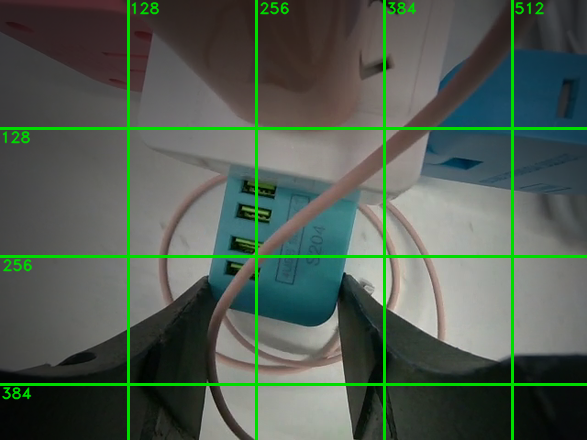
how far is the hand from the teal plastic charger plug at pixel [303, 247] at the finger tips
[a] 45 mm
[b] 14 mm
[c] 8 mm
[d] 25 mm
[d] 25 mm
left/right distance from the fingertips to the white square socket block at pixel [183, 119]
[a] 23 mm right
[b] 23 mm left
[b] 23 mm left
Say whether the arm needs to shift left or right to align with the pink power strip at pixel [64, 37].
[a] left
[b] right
[a] left
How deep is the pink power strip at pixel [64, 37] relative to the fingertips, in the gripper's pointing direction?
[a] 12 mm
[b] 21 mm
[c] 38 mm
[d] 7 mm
[c] 38 mm
